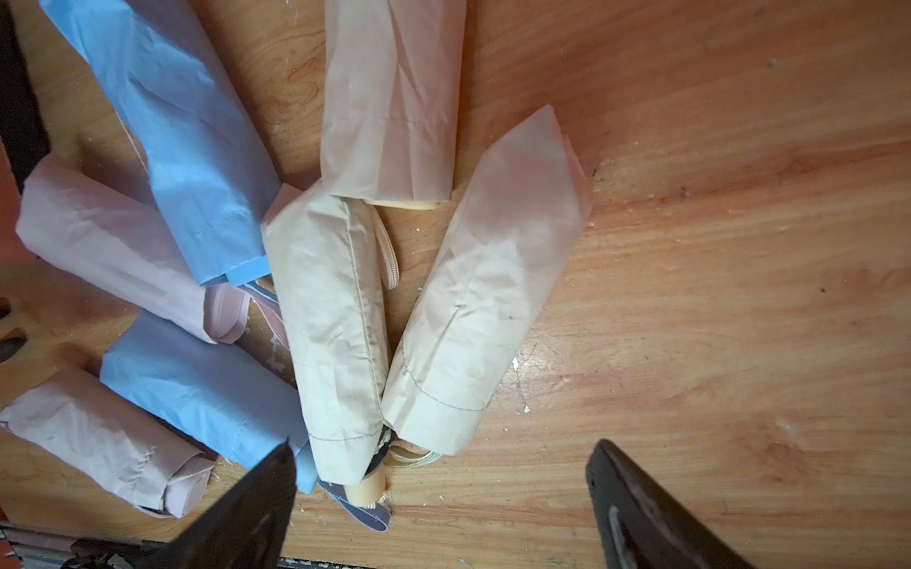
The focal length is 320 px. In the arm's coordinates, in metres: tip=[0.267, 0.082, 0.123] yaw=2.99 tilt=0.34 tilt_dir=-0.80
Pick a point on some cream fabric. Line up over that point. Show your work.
Cream fabric: pixel (520, 218)
Spot straight below the gripper: (483, 355)
Error right in the picture ≈ 0.014 m
Error up in the picture ≈ 0.062 m
Picture right, in the arm's axes = (cos(yaw), sin(yaw)) = (cos(2.99), sin(2.99)) = (-0.989, 0.151)
Picture up, in the arm's axes = (-sin(yaw), cos(yaw)) = (-0.151, -0.989)
Move = error right × picture right + error up × picture up = 0.014 × (-0.989, 0.151) + 0.062 × (-0.151, -0.989) = (-0.023, -0.059) m
Goal = tip + move = (0.267, 0.082) + (-0.023, -0.059) = (0.244, 0.023) m
Distance to move = √((-0.023)² + (-0.059)²) = 0.063 m
Lined up before moving (within 0.02 m)? 0.063 ≥ 0.02, so no
